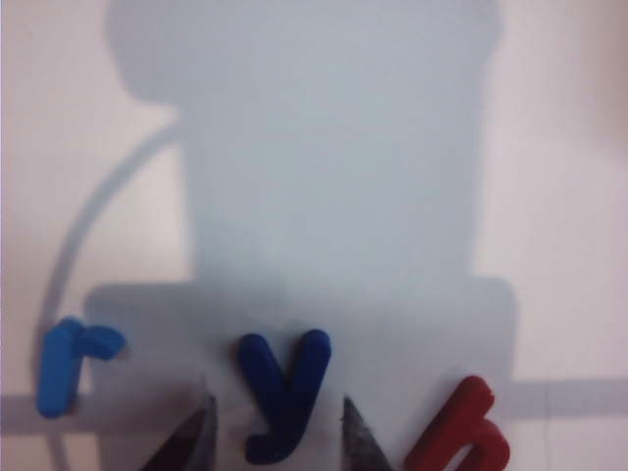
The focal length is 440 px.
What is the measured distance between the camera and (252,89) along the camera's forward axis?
0.099m

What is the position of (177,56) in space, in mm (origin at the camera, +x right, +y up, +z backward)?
(-31, 38, -97)

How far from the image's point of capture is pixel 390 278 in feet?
0.357

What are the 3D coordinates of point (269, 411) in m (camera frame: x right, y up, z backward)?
(-0.012, -0.043, -0.109)

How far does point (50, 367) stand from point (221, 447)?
46 millimetres

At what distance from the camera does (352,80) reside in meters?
0.099

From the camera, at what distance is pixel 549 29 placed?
99 millimetres

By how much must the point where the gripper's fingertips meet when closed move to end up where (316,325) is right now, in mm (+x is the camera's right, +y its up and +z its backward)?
(8, 15, -15)

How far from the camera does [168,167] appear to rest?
0.332 feet

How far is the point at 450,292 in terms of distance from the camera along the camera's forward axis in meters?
0.110

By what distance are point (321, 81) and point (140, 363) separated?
80 millimetres

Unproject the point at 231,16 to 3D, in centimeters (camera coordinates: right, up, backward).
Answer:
(-1.9, 4.6, -9.5)

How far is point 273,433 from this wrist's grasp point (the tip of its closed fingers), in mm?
21

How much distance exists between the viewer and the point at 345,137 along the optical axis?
10.2 cm

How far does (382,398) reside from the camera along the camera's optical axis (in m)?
0.115

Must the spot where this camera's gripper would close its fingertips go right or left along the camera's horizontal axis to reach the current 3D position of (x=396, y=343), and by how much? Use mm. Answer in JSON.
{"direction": "right", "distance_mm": 28}

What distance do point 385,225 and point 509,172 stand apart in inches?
1.24

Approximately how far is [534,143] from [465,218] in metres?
0.023

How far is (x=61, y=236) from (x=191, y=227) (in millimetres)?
30

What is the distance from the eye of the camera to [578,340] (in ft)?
0.376

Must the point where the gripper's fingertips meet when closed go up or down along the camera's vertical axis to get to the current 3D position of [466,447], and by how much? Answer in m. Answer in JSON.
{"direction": "down", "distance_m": 0.019}

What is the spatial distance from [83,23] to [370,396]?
4.28 inches
